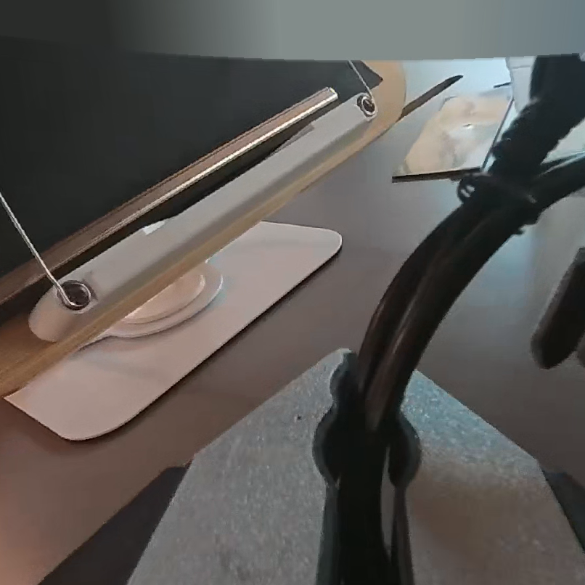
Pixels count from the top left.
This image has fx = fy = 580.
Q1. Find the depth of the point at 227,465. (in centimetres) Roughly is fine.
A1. 9 cm

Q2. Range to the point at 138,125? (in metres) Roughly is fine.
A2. 0.30 m

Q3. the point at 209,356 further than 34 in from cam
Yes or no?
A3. No

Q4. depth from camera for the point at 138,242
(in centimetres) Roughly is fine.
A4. 26 cm

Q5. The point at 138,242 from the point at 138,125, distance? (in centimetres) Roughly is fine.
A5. 6 cm

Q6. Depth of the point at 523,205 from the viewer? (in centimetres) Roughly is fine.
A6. 10 cm

